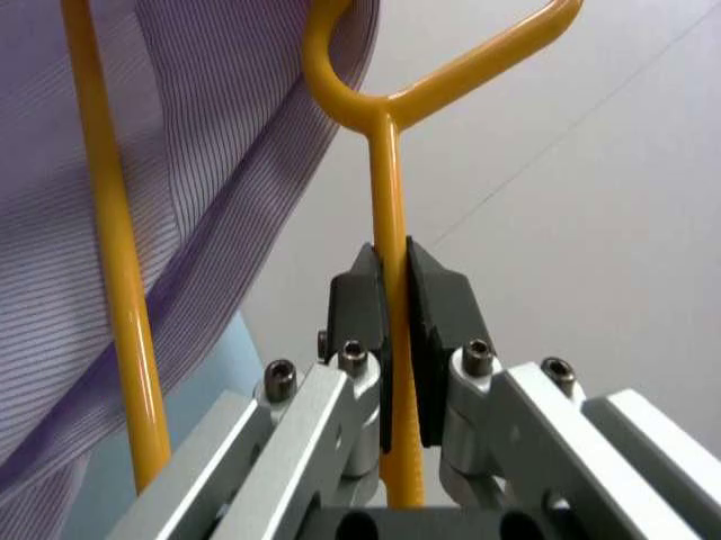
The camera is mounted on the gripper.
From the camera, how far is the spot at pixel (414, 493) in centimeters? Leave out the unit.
12.3
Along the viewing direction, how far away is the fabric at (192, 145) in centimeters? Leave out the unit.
14.3
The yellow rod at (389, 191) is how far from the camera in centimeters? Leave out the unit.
13.1
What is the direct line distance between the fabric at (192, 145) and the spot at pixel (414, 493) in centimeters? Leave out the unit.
12.7
